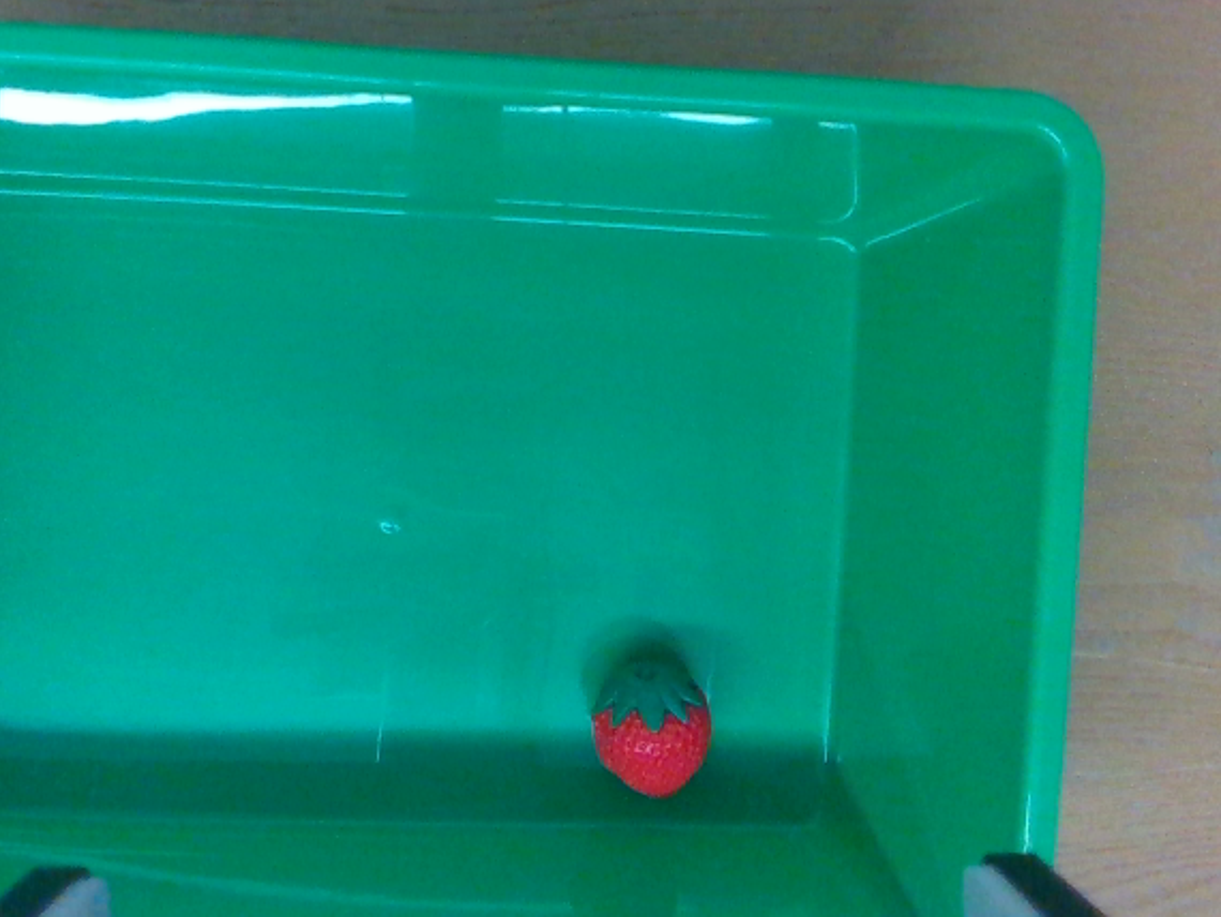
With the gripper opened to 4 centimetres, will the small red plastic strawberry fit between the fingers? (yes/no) yes
